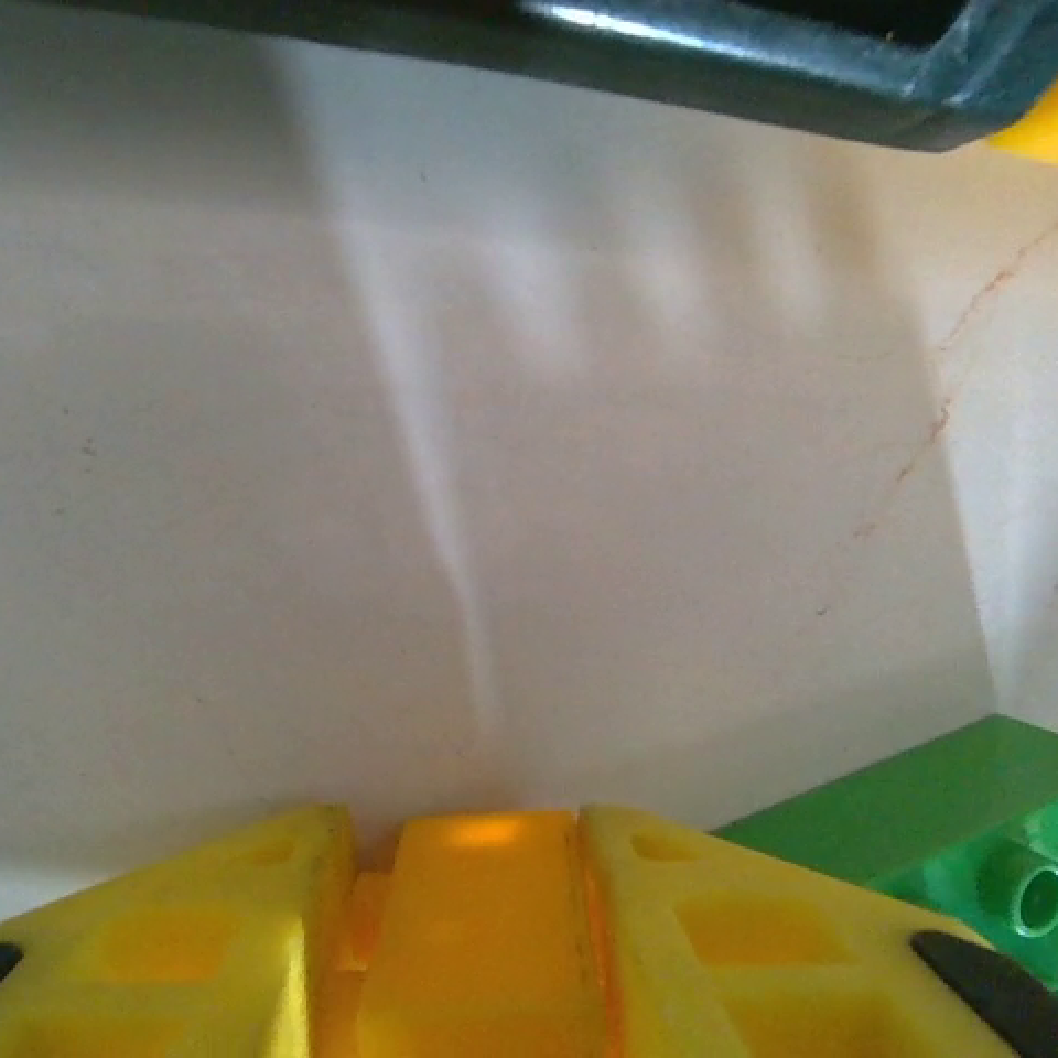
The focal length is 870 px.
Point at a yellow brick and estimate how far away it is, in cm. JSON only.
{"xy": [479, 973], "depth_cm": 7.2}
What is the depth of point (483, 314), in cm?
9.3
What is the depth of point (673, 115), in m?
0.097
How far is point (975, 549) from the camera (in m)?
0.121
